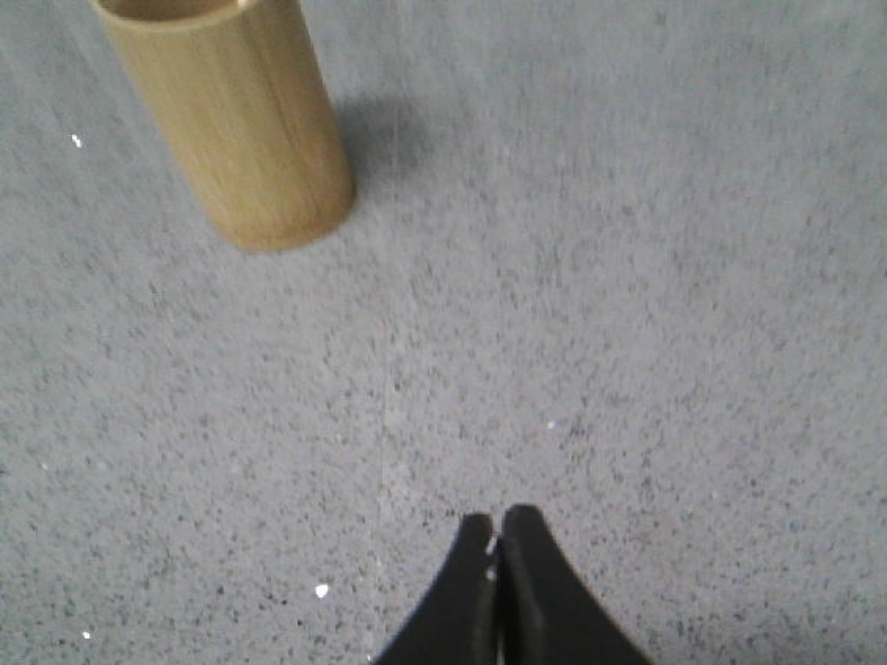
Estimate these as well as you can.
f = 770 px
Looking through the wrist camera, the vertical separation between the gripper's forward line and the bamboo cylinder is 2.7 inches up.
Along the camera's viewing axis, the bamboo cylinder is 12.1 inches out.
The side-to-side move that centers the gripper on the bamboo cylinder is 4.4 inches left.
